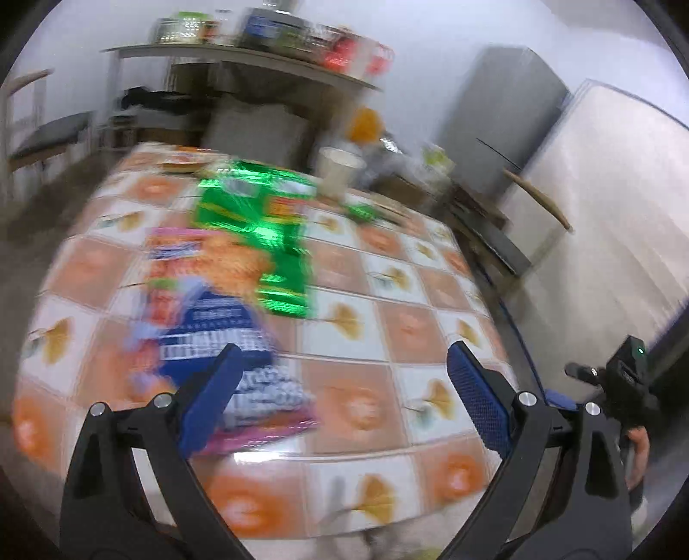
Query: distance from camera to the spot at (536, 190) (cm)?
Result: Approximately 101.8 cm
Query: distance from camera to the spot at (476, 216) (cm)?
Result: Approximately 114.8 cm
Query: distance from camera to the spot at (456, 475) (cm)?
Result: Approximately 19.2 cm
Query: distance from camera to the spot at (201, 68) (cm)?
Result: Approximately 116.6 cm
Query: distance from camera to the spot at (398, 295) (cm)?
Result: Approximately 37.0 cm
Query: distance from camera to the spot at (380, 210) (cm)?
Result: Approximately 52.7 cm
